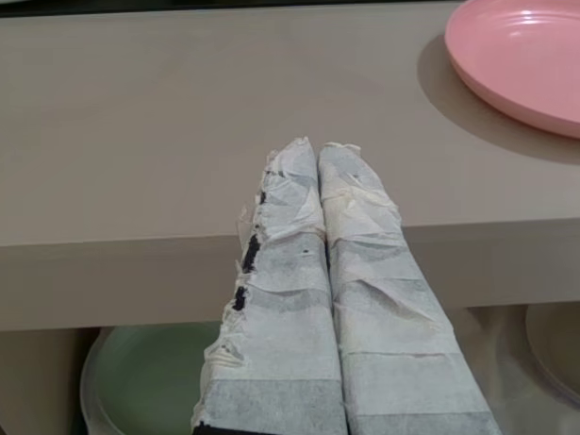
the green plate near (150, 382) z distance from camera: 75 centimeters.
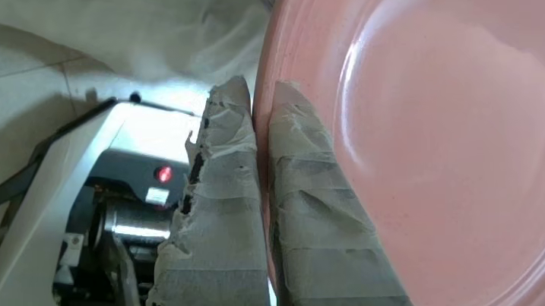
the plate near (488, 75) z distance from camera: 19 centimeters.
